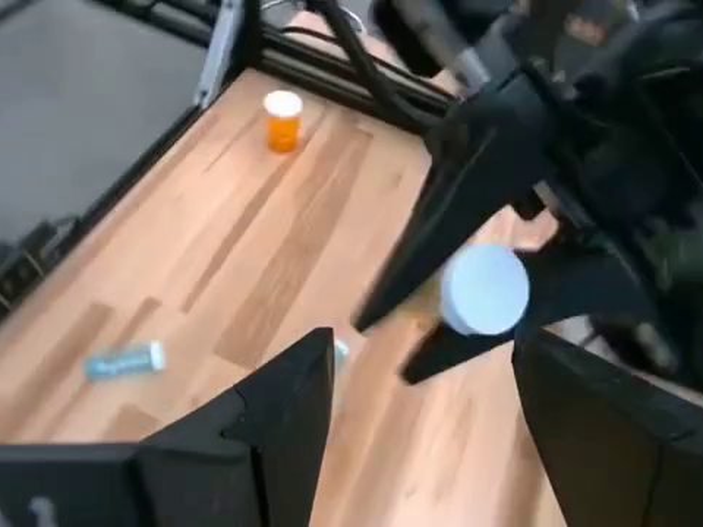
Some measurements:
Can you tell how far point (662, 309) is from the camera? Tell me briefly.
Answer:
Looks like 15.8cm.
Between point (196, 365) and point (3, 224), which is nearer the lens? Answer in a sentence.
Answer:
The closer one is point (196, 365).
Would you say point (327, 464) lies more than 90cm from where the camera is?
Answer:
no
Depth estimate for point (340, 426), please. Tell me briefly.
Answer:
Roughly 45.4cm from the viewpoint.
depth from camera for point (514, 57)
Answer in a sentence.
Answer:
That's 15.0cm.
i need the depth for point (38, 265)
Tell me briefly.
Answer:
47.7cm or so.
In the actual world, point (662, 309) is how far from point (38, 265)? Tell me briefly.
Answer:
roughly 52.2cm
